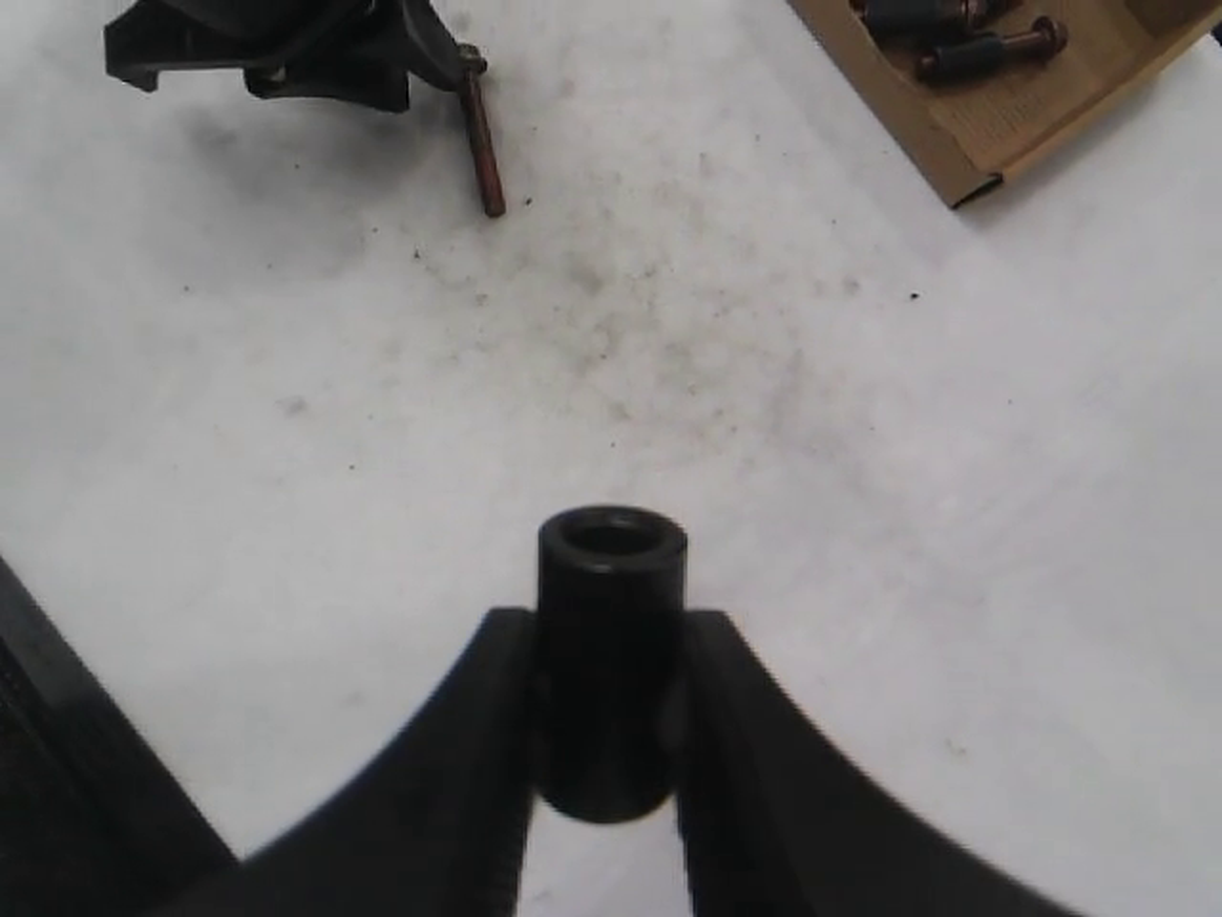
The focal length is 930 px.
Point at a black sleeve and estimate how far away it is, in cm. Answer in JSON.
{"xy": [611, 707], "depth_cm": 10.8}
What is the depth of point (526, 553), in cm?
39.8
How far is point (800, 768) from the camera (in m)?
0.081
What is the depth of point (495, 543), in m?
0.397
